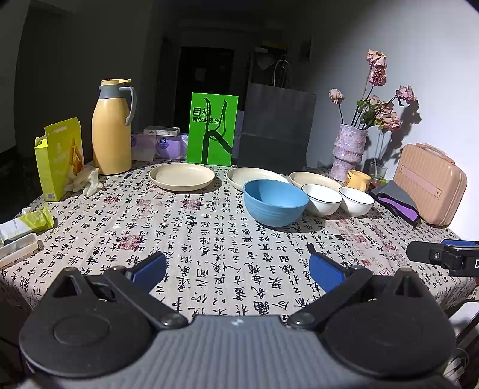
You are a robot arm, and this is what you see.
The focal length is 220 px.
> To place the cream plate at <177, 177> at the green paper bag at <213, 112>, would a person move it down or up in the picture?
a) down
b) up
b
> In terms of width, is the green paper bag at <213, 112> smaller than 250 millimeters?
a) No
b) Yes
b
